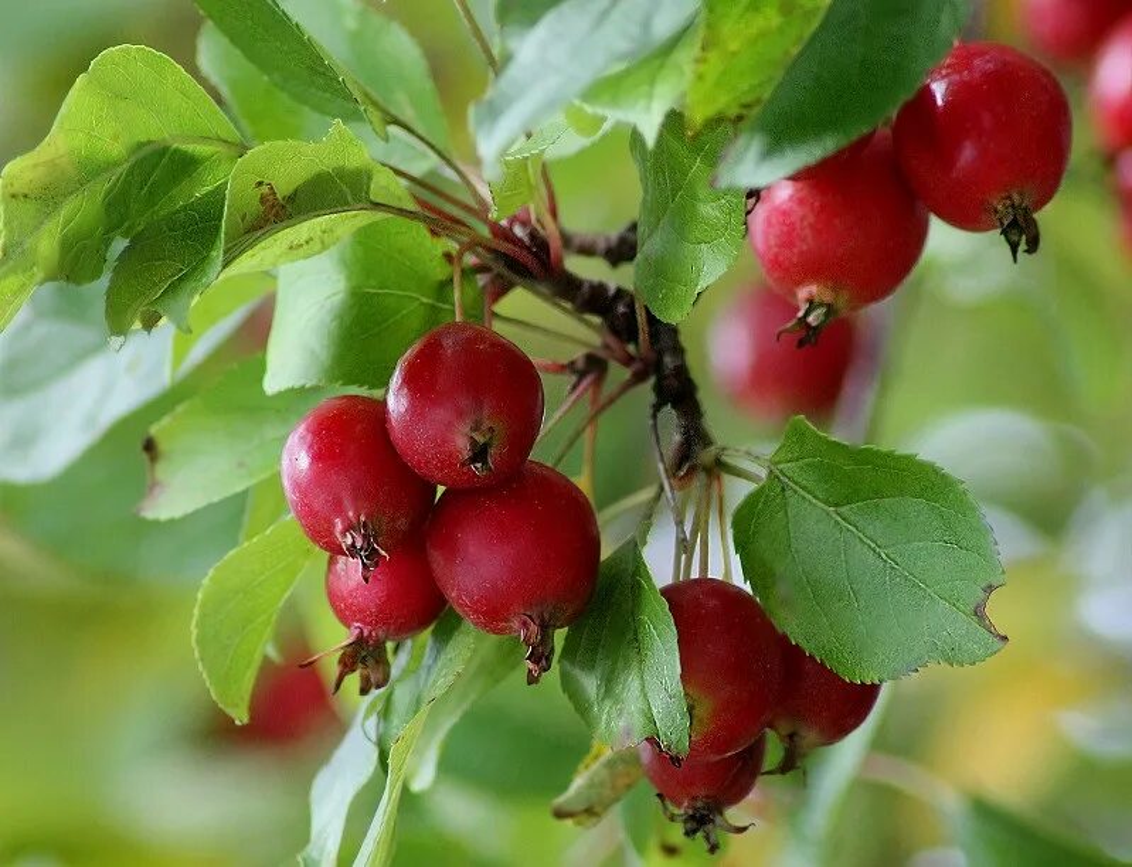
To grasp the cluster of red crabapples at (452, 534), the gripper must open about 48 millimetres.
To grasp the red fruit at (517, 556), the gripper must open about 23 millimetres.
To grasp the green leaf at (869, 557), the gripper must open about 31 millimetres.
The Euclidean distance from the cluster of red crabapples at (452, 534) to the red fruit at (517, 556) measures 11 millimetres.
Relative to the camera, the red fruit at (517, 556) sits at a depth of 292 millimetres.
